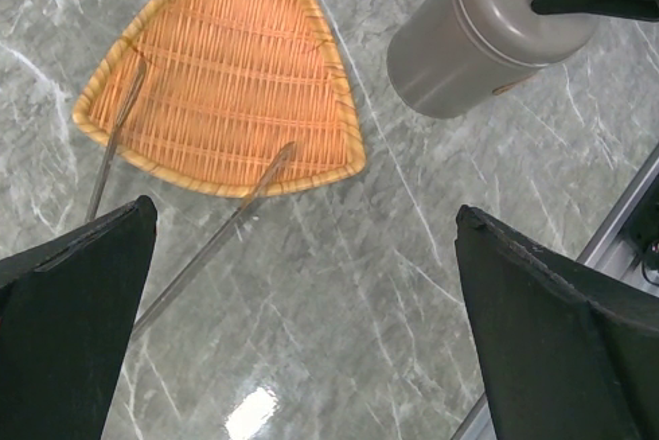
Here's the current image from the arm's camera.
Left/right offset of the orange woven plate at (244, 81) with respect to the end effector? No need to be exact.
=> Roughly 7 centimeters to the left.
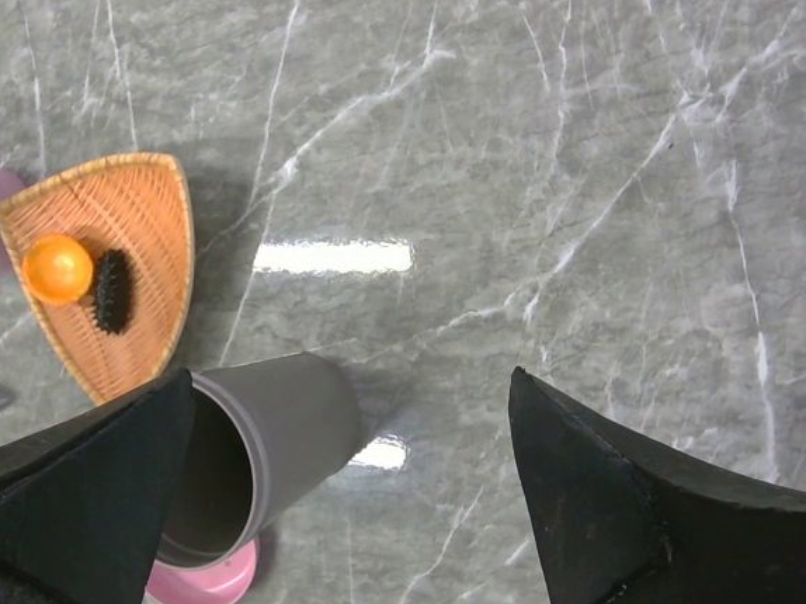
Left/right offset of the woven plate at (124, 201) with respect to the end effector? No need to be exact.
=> Roughly 21 centimeters to the left.
